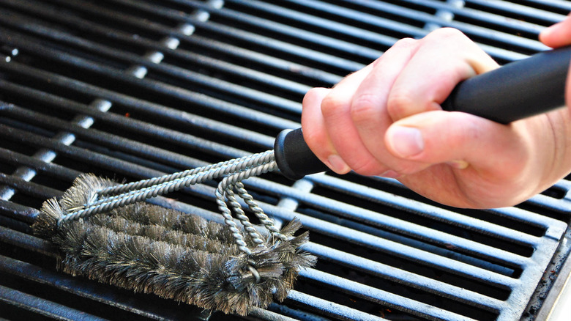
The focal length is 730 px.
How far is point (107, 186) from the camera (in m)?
0.472
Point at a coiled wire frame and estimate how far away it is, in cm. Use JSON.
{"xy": [189, 179], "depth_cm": 43.1}
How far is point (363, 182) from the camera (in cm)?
49.1
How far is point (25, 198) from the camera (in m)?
0.485
